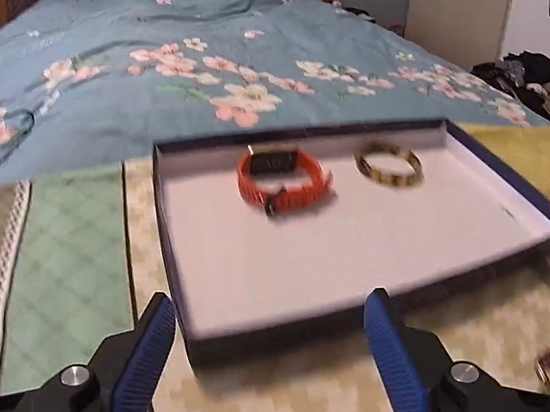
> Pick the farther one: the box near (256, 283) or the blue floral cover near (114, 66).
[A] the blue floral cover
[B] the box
A
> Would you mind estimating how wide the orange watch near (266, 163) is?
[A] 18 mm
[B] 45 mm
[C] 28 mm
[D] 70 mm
D
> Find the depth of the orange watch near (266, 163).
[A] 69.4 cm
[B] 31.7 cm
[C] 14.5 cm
B
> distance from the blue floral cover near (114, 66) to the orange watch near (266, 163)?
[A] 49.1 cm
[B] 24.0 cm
A
